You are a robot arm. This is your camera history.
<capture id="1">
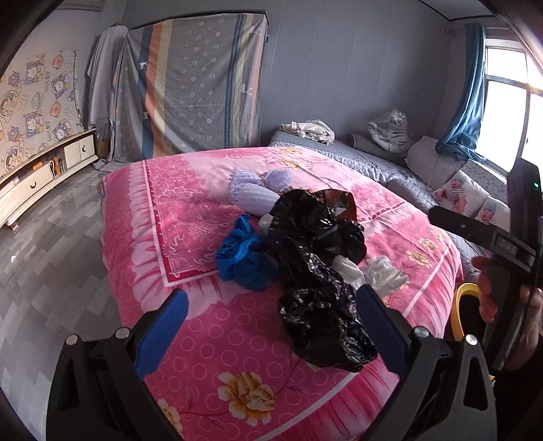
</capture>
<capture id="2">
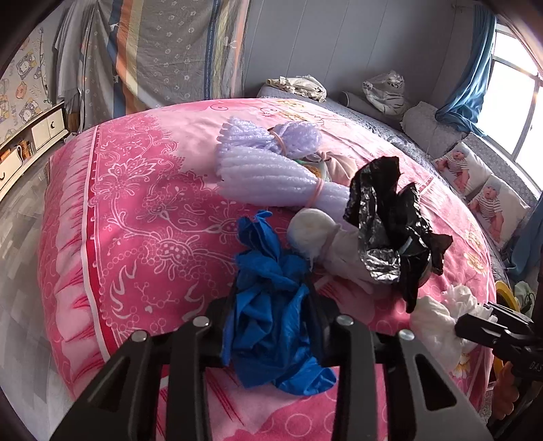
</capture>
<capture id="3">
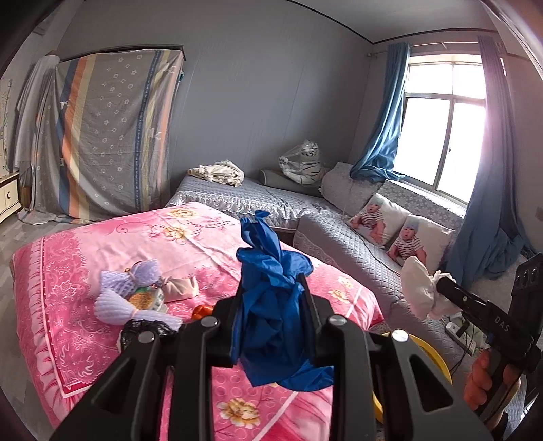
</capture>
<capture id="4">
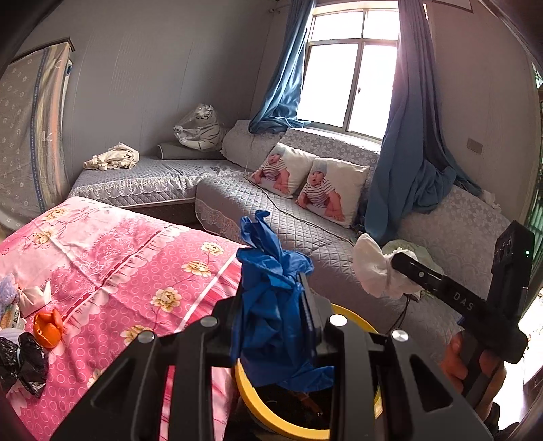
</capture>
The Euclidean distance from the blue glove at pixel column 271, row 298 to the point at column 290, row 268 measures 0.025 m.
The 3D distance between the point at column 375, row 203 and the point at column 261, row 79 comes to 2.263 m.
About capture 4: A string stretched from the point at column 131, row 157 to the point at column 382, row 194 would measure 1.872 m.
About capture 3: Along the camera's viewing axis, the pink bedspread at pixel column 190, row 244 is 0.529 m out.
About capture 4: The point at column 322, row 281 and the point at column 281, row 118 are 1.586 m apart.
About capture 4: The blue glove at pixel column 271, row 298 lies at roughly 0.093 m from the camera.
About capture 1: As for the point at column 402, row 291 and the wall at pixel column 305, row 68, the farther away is the wall at pixel column 305, row 68.
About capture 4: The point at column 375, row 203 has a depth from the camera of 1.030 m.
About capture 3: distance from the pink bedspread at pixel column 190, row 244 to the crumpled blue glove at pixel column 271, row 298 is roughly 0.486 m
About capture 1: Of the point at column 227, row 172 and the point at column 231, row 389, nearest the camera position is the point at column 231, row 389.
